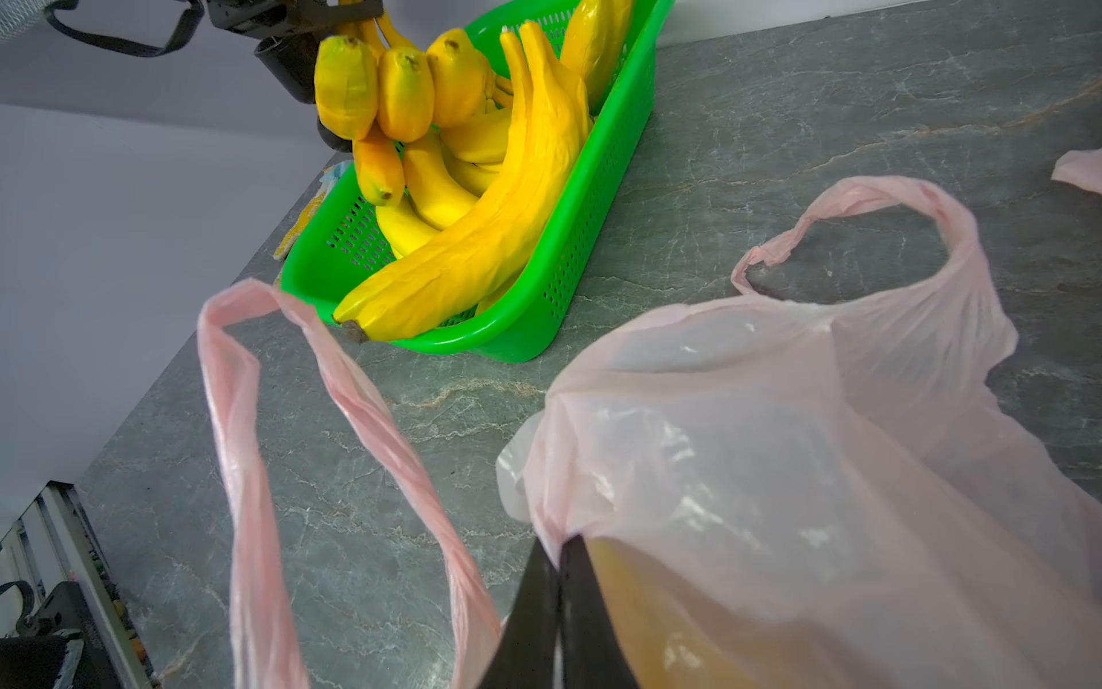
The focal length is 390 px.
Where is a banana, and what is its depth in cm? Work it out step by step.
Pixel: (407, 94)
Edges: (380, 94), (434, 95)
Size in pixels = sqrt((434 - 380)**2 + (95 - 94)**2) = 54 px
Actual size ~ 3.9 cm
Distance = focal length * actual size / size in pixels = 390 * 3.9 / 54 = 28.2 cm
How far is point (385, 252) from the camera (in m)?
0.37
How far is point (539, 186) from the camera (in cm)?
24.4
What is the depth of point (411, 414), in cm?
32.8
